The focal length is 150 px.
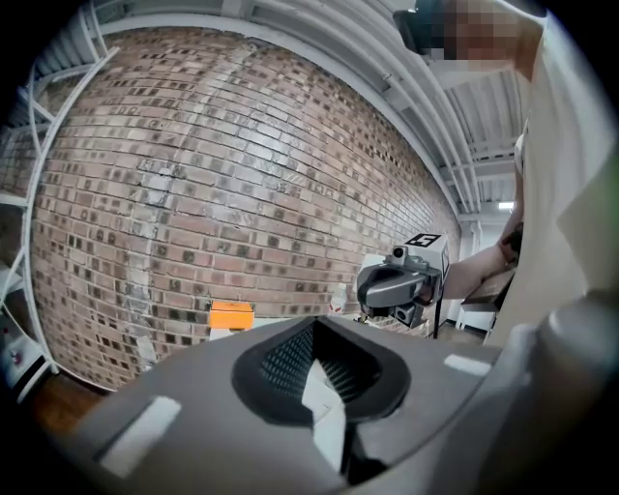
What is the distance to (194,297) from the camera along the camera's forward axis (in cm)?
44.9

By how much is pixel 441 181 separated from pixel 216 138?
2672 millimetres

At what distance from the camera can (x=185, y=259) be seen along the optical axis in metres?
0.431

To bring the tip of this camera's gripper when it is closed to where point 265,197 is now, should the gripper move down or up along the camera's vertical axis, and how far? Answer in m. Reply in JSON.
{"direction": "up", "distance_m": 0.252}

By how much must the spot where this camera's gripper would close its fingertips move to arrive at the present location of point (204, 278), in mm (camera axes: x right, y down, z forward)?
(-408, 71, 359)

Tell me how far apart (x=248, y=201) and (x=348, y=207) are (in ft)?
1.742

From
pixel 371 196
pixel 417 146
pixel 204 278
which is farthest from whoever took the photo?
pixel 417 146

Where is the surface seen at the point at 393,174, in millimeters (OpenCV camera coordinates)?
(671, -588, 1040)

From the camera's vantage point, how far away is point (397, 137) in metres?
1.110

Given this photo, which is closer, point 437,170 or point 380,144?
point 380,144

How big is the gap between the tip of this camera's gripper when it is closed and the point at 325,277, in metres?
0.644

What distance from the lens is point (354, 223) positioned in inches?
32.58

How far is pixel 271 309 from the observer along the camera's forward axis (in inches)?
23.76

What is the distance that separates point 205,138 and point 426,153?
7.454ft

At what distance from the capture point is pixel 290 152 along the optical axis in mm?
609

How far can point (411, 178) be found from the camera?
4.028 feet

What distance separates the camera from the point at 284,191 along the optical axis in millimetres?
611

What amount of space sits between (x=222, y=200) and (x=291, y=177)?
31.0 cm

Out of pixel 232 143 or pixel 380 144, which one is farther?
pixel 380 144

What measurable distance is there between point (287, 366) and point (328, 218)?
0.701 meters

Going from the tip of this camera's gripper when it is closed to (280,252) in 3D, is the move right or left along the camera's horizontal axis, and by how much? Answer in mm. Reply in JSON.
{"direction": "left", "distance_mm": 139}

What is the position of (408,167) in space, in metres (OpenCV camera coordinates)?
(0.971, -0.784, 1.200)

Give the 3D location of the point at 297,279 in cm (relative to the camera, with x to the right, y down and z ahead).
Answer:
(-6.5, 15.8, 66.1)

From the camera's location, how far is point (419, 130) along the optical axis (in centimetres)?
123.0

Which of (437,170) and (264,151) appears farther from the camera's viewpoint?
(437,170)

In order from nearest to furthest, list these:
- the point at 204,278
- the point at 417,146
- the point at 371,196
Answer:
the point at 204,278
the point at 371,196
the point at 417,146

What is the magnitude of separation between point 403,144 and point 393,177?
0.567m
